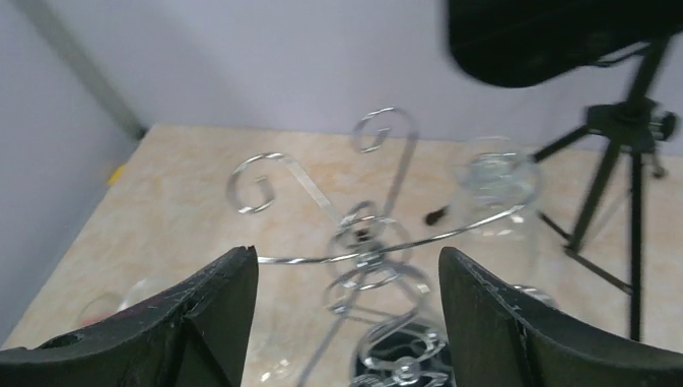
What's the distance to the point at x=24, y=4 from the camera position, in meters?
roughly 0.739 m
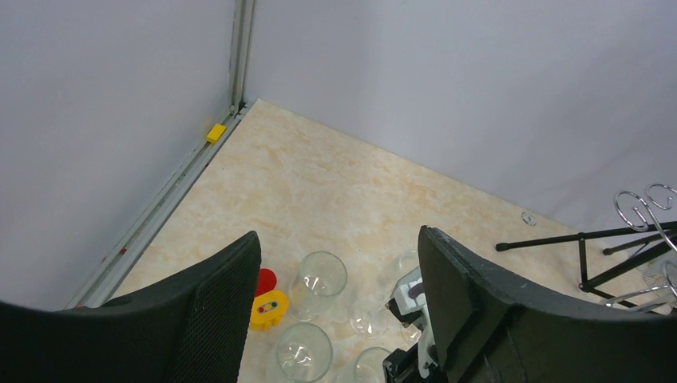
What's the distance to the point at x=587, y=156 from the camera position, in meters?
roughly 0.750 m
